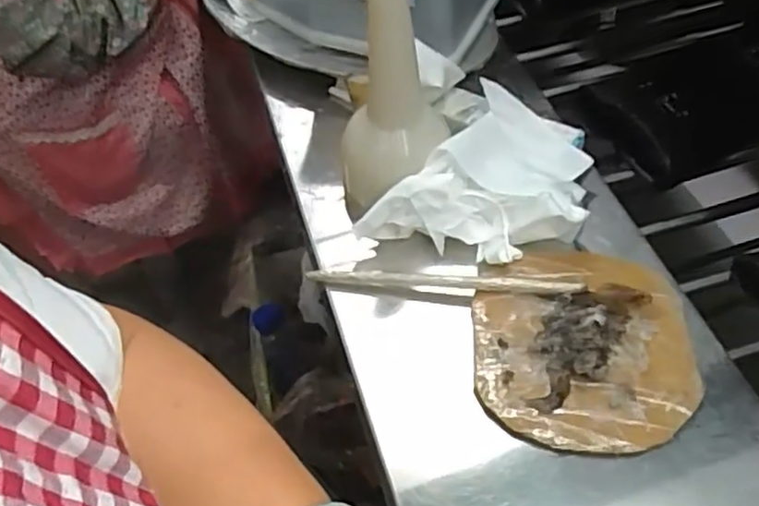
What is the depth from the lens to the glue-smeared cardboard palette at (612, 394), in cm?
46.5
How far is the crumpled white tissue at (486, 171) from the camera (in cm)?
54.0
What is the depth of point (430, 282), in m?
0.487
